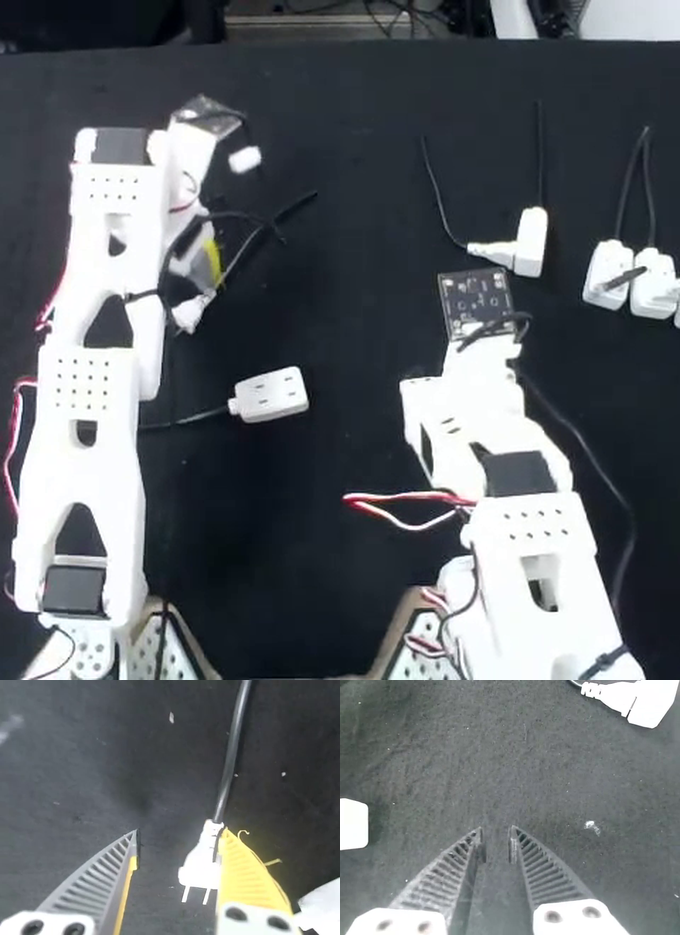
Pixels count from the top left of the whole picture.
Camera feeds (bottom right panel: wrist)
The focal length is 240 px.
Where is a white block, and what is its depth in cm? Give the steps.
Pixel: (351, 823)
Edge pixels: (354, 800), (354, 848)
Span in the image = 848 - 800 = 48 px
Actual span ≈ 3.0 cm
Depth = focal length * actual span / span in the image = 240 * 3.0 / 48 = 15.0 cm
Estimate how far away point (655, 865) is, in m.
0.158
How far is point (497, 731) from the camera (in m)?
0.180
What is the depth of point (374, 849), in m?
0.161
